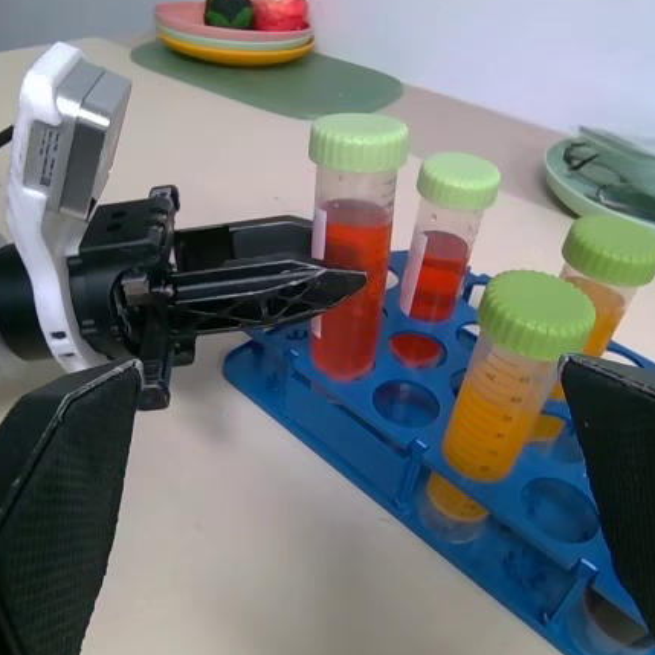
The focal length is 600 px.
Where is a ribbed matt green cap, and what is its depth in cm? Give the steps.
Pixel: (351, 144)
Edge pixels: (310, 142), (408, 142)
Size in the image = 408 - 310 = 98 px
Actual size ~ 3.3 cm
Distance = focal length * actual size / size in the image = 600 * 3.3 / 98 = 20.2 cm
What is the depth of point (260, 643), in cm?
21.2
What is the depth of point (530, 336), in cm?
17.5
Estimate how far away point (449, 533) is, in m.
0.242
